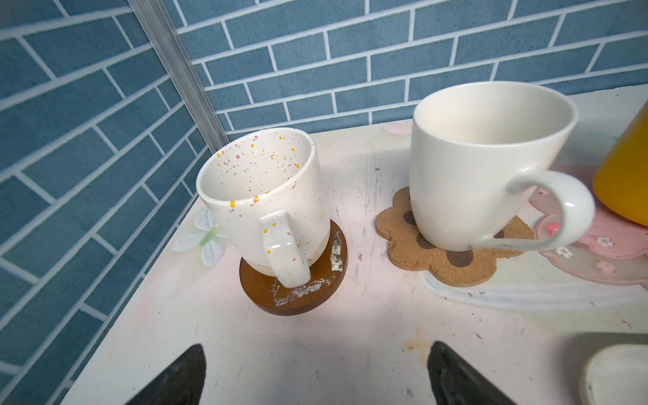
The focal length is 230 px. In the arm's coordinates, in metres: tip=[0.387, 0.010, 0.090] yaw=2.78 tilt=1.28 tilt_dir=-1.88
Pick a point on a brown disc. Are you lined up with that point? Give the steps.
Brown disc: pixel (298, 294)
Spot straight below the gripper: (339, 389)
Gap right in the picture ≈ -0.028 m
Gap up in the picture ≈ 0.061 m
Picture right, in the arm's axes = (cos(yaw), sin(yaw)) = (cos(2.78), sin(2.78)) = (-0.935, 0.354)
Picture up, in the arm's axes = (-sin(yaw), cos(yaw)) = (-0.354, -0.935)
Move = gap right · picture right + gap up · picture up = -0.028 · (-0.935, 0.354) + 0.061 · (-0.354, -0.935) = (0.005, -0.067) m
Goal = tip + move = (0.387, 0.010) + (0.005, -0.067) = (0.392, -0.057) m
Length of the move = √(0.005² + (-0.067)²) = 0.067 m
Lined up (within 0.02 m)? 0.067 ≥ 0.02, so no
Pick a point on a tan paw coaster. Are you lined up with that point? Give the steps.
Tan paw coaster: pixel (413, 252)
Spot straight below the gripper: (339, 389)
Gap right in the picture ≈ 0.075 m
Gap up in the picture ≈ 0.091 m
Picture right, in the arm's axes = (cos(yaw), sin(yaw)) = (cos(2.78), sin(2.78)) = (-0.935, 0.354)
Picture up, in the arm's axes = (-sin(yaw), cos(yaw)) = (-0.354, -0.935)
Move = gap right · picture right + gap up · picture up = 0.075 · (-0.935, 0.354) + 0.091 · (-0.354, -0.935) = (-0.102, -0.059) m
Goal = tip + move = (0.387, 0.010) + (-0.102, -0.059) = (0.285, -0.049) m
Length of the move = √((-0.102)² + (-0.059)²) = 0.118 m
Lined up (within 0.02 m)? 0.118 ≥ 0.02, so no
